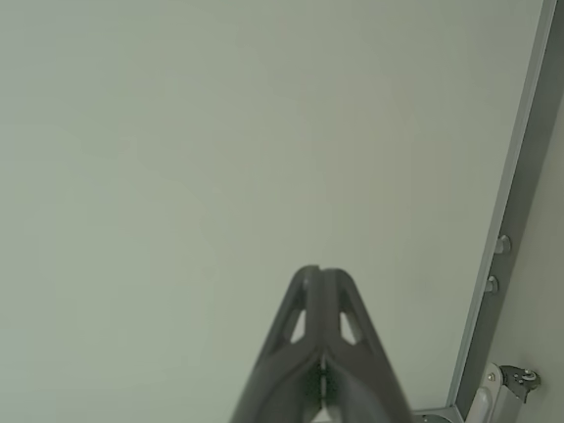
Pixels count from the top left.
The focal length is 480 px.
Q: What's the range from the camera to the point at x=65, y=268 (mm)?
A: 801
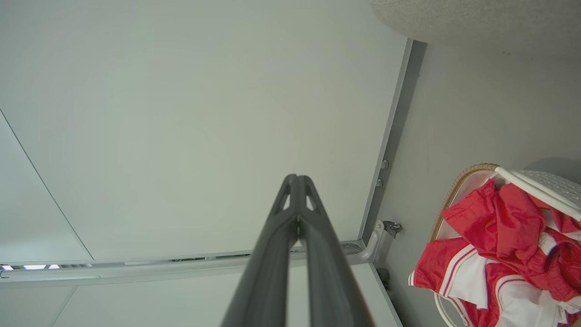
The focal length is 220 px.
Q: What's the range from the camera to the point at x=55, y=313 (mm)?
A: 722
